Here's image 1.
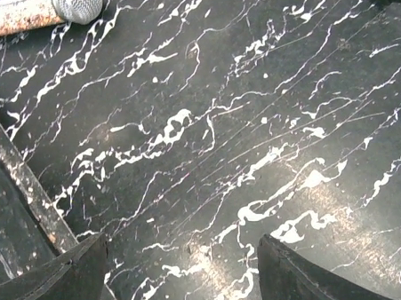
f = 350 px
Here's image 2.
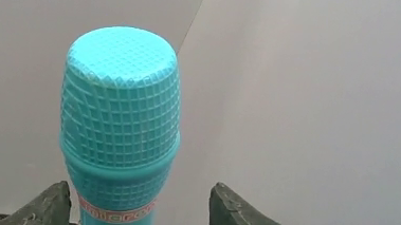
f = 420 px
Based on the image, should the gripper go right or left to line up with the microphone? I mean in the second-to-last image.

left

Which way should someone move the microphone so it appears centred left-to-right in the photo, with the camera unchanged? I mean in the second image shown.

right

